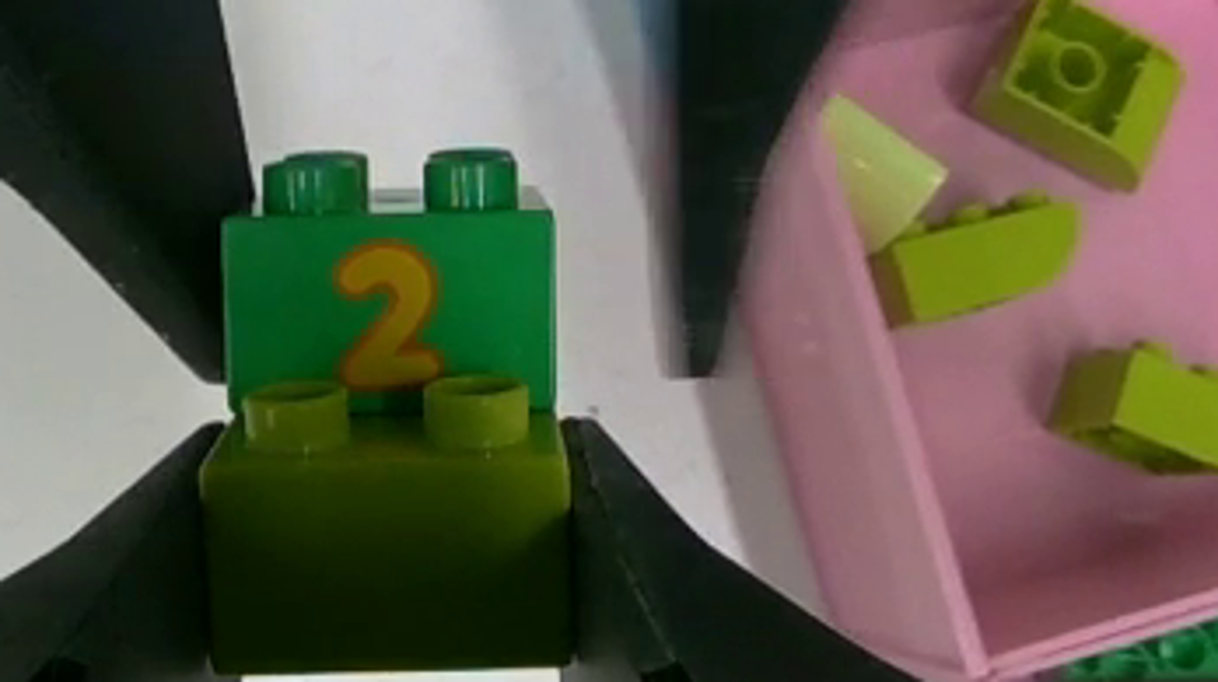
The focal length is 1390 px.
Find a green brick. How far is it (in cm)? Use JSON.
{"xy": [355, 285], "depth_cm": 13.2}
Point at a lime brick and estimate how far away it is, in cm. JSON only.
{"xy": [1079, 89], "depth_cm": 34.8}
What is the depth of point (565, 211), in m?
0.351
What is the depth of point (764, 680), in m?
0.080
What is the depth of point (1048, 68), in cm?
34.4
